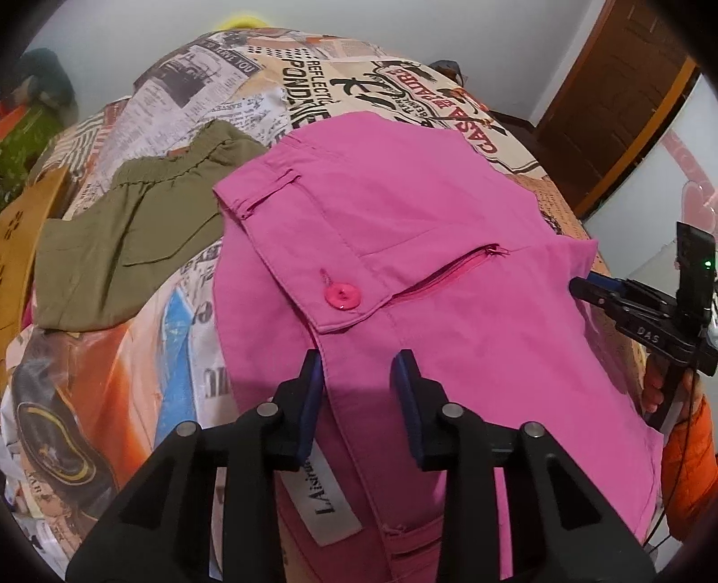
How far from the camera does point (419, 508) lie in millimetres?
80

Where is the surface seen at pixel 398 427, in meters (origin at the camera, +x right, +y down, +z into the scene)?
(0.015, 0.055, 0.100)

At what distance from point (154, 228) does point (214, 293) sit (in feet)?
0.553

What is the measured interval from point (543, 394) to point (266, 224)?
18.6 centimetres

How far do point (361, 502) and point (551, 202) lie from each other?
384 mm

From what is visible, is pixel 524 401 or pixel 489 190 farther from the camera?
pixel 489 190

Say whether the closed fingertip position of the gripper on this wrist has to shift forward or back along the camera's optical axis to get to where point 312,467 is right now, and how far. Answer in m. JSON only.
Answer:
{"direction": "back", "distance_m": 0.042}

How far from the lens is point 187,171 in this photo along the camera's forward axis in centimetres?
25.1

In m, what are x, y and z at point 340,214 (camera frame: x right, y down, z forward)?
(-0.012, -0.043, 0.155)

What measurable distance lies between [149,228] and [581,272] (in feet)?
1.390

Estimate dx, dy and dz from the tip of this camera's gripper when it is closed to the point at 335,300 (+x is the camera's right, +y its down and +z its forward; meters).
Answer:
(-0.011, -0.030, -0.006)

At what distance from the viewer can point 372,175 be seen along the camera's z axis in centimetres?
17.7

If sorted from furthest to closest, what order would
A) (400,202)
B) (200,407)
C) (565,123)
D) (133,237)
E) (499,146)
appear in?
(565,123) > (499,146) > (133,237) > (400,202) > (200,407)

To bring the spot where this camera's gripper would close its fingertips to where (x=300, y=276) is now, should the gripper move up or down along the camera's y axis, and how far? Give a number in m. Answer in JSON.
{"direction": "up", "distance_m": 0.041}

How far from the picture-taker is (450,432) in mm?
68

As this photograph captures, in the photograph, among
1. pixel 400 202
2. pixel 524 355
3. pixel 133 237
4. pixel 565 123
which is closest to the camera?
pixel 524 355

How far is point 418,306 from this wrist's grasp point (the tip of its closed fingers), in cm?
4.1

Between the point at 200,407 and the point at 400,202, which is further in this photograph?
the point at 400,202

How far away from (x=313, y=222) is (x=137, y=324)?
0.512 feet

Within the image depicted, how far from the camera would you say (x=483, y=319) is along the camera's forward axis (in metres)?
0.144

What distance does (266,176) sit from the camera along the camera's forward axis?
17.5 centimetres

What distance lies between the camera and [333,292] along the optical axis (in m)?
0.126

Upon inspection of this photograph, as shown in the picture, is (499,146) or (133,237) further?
(499,146)

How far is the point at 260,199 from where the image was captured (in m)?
0.159

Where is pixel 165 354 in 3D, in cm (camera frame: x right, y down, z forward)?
(-11.6, 3.9, 13.1)

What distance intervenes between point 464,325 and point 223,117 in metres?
0.406

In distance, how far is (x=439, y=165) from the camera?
0.664 ft
